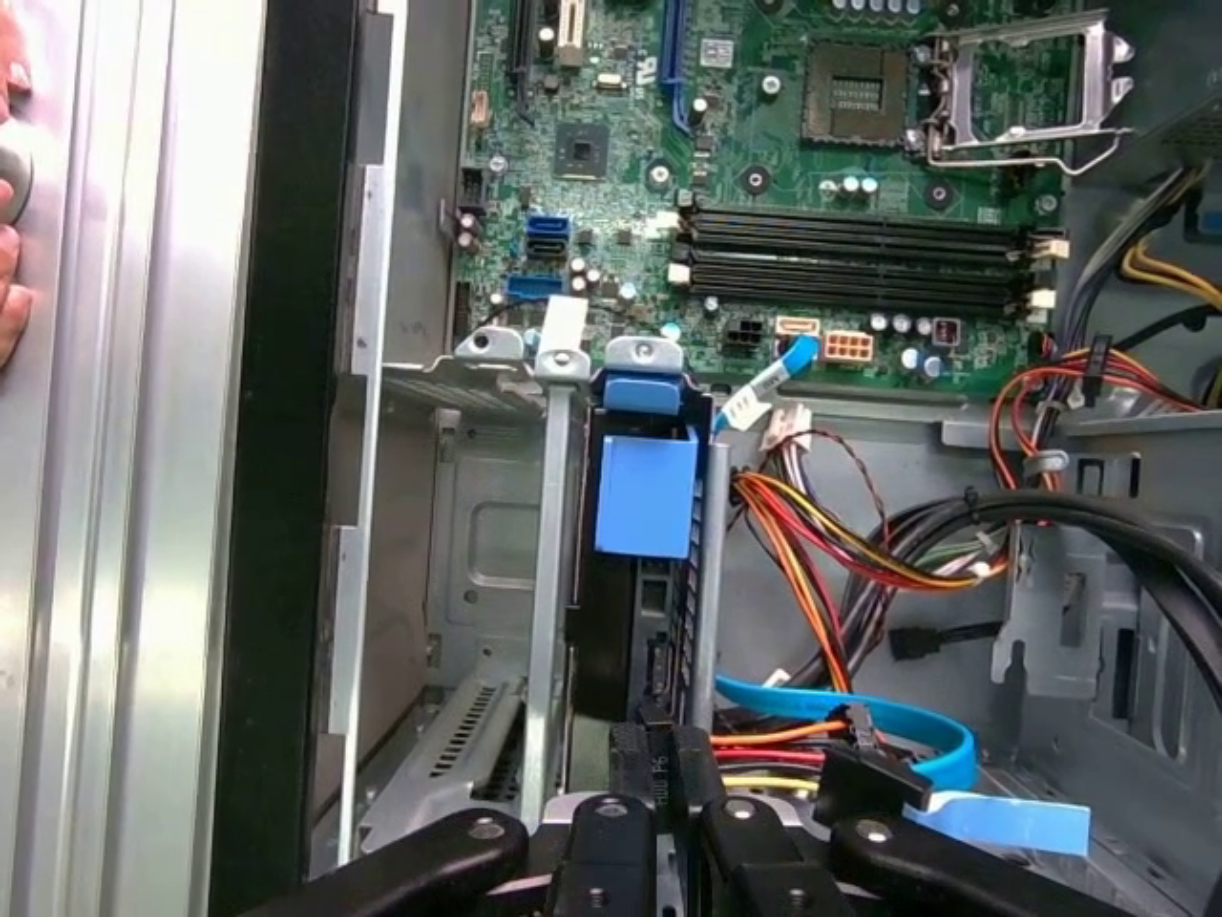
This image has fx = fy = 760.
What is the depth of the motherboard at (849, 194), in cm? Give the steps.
Real size ≈ 24.6 cm
Endpoints: (460, 185), (1061, 199)
Size in the image = √((1061 - 460)² + (199 - 185)²) = 601 px
Depth = focal length × real size / size in the image = 760 × 24.6 / 601 = 31.1 cm
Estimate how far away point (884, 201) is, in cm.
30.9
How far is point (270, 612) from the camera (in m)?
0.155
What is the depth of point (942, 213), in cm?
30.9
